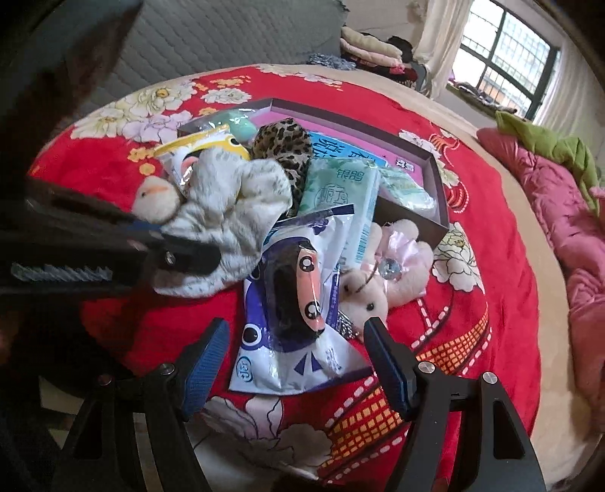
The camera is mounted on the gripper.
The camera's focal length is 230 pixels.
Q1. The blue-and-white packet @ <299, 314> is how far from the camera?
(A) 0.03 m
(B) 0.01 m
(C) 0.05 m
(D) 0.11 m
A1. D

Q2. The pink plush bear @ <380, 282> is how far from the camera?
(A) 0.15 m
(B) 0.07 m
(C) 0.10 m
(D) 0.22 m
A2. A

Q3. The open box @ <414, 151> is how far from the camera?
(A) 0.69 m
(B) 1.52 m
(C) 0.32 m
A3. C

Q4. Pixel <443, 309> is how far from the camera?
(A) 0.16 m
(B) 0.10 m
A4. A

Q5. Pixel <271, 210> is how far from the camera?
(A) 0.28 m
(B) 0.14 m
A5. B

Q6. Pixel <321, 281> is how far from the camera?
(A) 0.19 m
(B) 0.07 m
(C) 0.12 m
A6. C

Q7. What's the camera's distance to pixel <231, 178>?
(A) 0.13 m
(B) 0.22 m
A7. A

